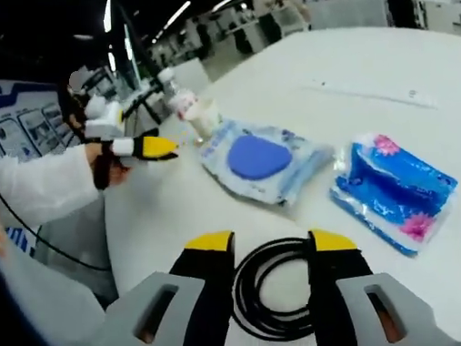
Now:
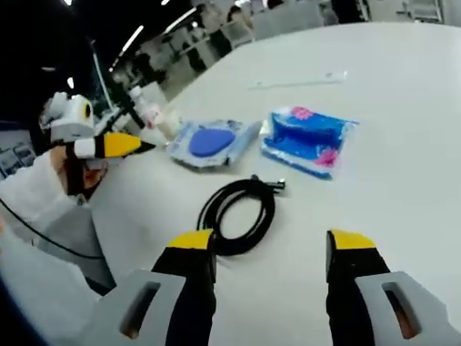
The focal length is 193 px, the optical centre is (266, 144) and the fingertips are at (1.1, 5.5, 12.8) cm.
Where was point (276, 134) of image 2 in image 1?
[354, 173]
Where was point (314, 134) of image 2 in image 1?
[407, 191]
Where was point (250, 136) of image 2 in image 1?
[316, 165]
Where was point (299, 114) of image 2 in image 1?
[383, 146]
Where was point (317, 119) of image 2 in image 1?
[413, 166]
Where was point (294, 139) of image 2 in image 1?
[376, 186]
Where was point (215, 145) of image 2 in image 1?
[264, 166]
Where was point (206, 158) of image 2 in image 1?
[250, 183]
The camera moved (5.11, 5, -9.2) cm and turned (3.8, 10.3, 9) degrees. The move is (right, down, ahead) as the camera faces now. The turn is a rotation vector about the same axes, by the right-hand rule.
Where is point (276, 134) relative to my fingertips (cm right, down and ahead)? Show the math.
In image 1: (354, 173)
Lens distortion: too large to triangulate
Depth ≈ 30.6 cm
Right of the camera ≈ 1.7 cm
Down from the camera ≈ -1.7 cm
From the fingertips = (right, down, depth) - fingertips = (1.7, -1.7, 30.6) - (1.1, 5.5, 12.8) = (0.6, -7.2, 17.8) cm
Would closing now pinch that exact spot? no
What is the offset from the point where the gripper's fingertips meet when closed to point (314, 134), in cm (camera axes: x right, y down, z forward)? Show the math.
In image 1: (407, 191)
Lens distortion: too large to triangulate
Depth ≈ 26.2 cm
Right of the camera ≈ 6.7 cm
Down from the camera ≈ -1.5 cm
From the fingertips = (right, down, depth) - fingertips = (6.7, -1.5, 26.2) - (1.1, 5.5, 12.8) = (5.6, -7.0, 13.4) cm
Would closing now pinch that exact spot? no
